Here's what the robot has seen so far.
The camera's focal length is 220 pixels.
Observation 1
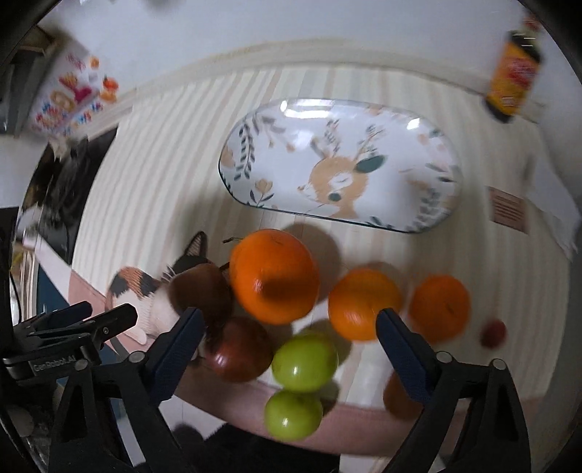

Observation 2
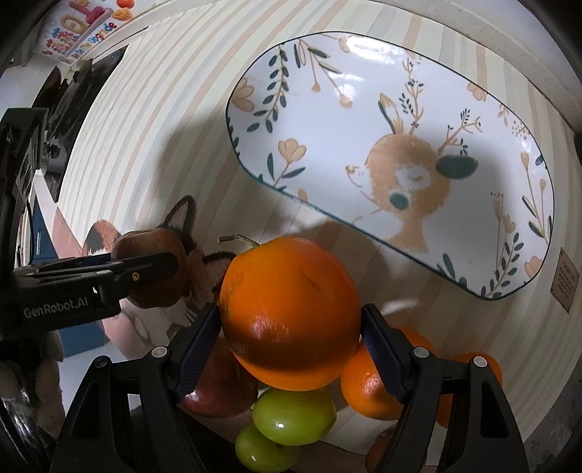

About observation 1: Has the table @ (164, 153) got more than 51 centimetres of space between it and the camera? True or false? False.
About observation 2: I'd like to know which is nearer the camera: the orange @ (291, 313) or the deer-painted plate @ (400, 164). The orange.
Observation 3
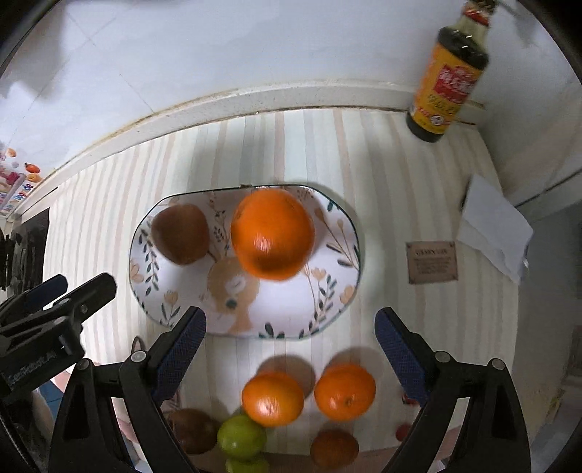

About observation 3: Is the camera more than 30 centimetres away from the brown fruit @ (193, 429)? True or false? False.
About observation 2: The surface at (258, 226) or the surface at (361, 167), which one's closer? The surface at (361, 167).
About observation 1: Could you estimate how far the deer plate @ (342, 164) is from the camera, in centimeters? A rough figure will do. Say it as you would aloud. Twenty-three centimetres.
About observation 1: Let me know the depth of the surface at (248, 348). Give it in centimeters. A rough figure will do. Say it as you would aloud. Eighteen centimetres.
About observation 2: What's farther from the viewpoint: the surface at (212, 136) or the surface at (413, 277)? The surface at (212, 136).
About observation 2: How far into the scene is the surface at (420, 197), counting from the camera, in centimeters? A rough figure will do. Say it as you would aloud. Thirteen centimetres.
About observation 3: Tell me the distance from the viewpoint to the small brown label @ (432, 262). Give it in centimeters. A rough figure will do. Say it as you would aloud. Twenty-three centimetres.
